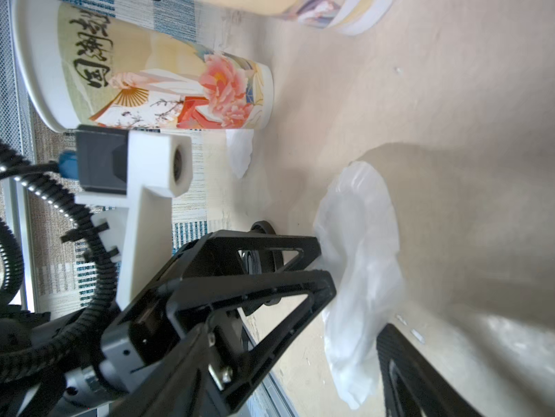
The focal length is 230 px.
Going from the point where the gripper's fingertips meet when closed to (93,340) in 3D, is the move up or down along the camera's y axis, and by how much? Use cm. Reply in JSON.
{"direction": "down", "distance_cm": 2.0}

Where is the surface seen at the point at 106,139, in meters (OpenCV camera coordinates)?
(-0.084, -0.032, 0.123)

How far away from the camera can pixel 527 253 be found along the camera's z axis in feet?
0.230

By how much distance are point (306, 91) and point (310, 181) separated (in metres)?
0.064

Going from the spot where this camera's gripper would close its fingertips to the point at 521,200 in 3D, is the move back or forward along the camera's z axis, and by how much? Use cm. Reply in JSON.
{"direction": "back", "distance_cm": 2.5}

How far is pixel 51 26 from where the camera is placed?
0.518ft

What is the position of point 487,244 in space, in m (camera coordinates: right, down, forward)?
(0.077, 0.012, 0.080)

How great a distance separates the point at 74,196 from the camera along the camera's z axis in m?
0.130

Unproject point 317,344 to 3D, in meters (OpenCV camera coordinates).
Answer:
(0.034, 0.103, 0.190)

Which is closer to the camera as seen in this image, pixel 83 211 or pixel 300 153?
pixel 83 211

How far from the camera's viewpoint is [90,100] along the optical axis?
176mm

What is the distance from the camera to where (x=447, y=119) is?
3.49 inches

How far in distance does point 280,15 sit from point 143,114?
14.1 centimetres

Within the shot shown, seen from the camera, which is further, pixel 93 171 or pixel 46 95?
pixel 46 95

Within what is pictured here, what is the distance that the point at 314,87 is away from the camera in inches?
6.65

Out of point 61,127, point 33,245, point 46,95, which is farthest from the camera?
point 33,245

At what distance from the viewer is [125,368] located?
114mm

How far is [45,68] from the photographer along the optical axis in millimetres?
159

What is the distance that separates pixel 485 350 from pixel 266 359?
9.6cm

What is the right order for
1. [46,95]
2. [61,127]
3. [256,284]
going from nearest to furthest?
[256,284] < [46,95] < [61,127]

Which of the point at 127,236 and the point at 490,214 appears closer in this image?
the point at 490,214

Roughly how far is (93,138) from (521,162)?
7.02 inches

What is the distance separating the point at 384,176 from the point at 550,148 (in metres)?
0.061

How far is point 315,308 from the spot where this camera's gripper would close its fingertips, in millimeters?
36

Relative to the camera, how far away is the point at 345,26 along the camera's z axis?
4.66 inches

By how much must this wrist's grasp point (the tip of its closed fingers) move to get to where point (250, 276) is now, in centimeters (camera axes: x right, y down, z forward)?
(-2.1, -1.7, 3.0)

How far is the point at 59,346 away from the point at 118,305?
2.9 cm
